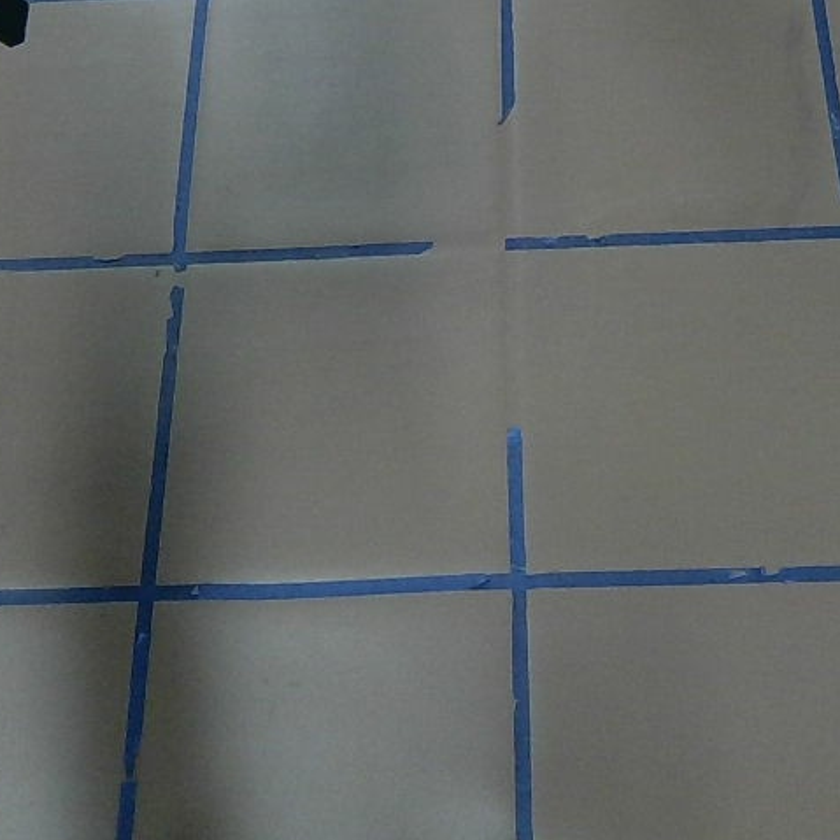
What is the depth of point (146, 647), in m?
0.78
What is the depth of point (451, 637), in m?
0.77
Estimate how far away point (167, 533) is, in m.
0.81
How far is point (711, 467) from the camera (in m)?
0.81
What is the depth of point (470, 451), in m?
0.83
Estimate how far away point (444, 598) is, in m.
0.78
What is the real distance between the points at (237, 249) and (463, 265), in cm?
16.8
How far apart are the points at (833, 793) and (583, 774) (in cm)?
14.8
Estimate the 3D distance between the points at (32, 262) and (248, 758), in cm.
38.8
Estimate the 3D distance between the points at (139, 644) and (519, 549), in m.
0.25
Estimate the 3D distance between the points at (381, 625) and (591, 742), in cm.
14.8
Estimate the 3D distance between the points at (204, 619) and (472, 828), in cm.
21.2
